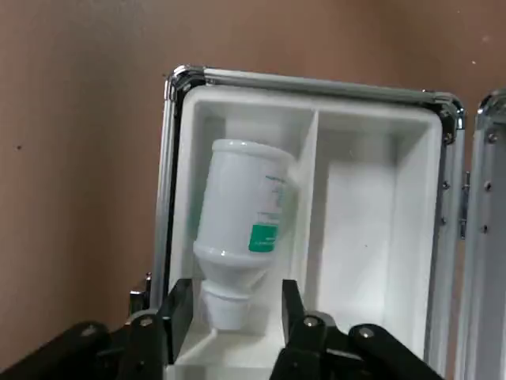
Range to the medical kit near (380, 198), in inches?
7.9 in

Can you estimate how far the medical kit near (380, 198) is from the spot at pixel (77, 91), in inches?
10.3 in

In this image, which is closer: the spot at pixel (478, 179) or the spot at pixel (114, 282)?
the spot at pixel (478, 179)

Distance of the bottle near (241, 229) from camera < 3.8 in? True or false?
false

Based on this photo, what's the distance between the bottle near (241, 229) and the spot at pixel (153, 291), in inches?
2.1 in

